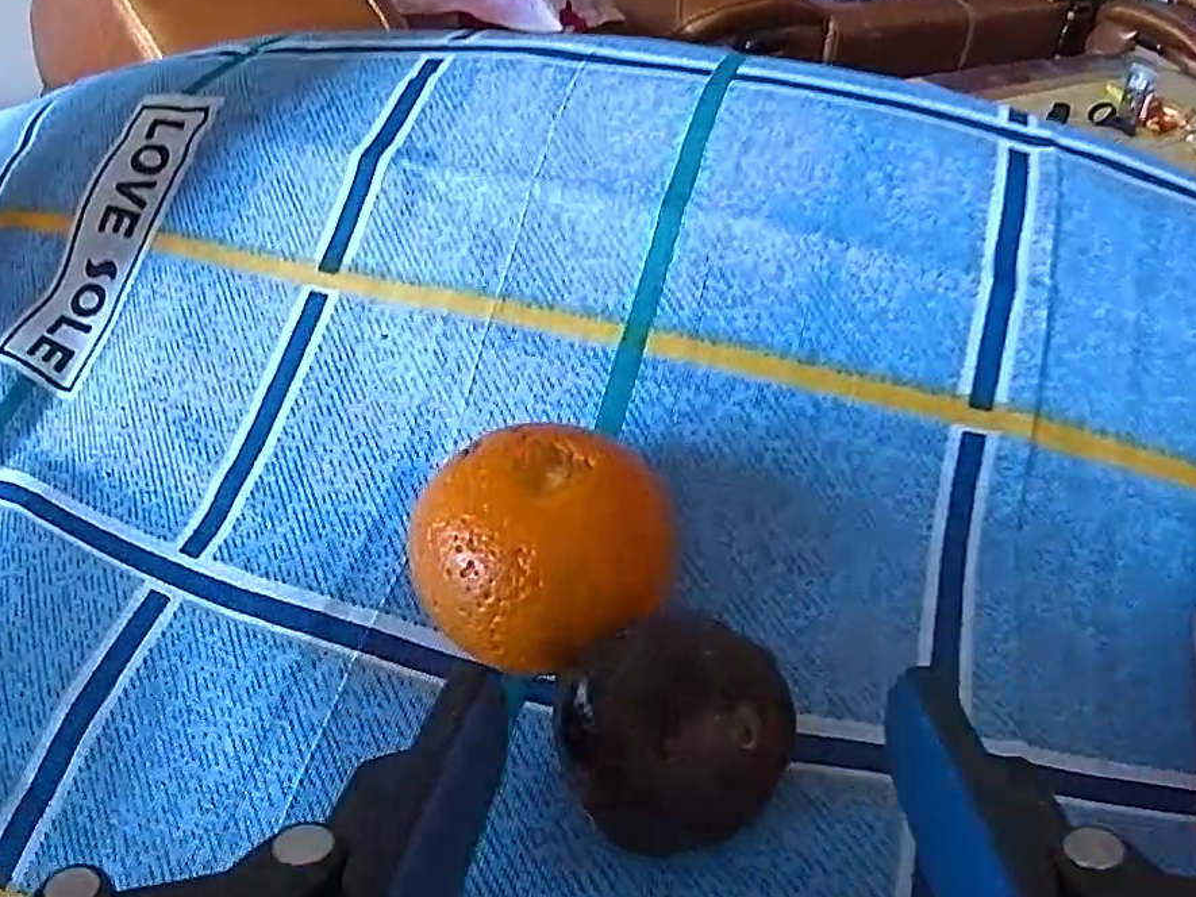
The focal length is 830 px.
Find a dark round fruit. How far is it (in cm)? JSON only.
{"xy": [677, 716], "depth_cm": 11.8}
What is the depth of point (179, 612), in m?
0.14
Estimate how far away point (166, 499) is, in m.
0.16
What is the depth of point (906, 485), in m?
0.17
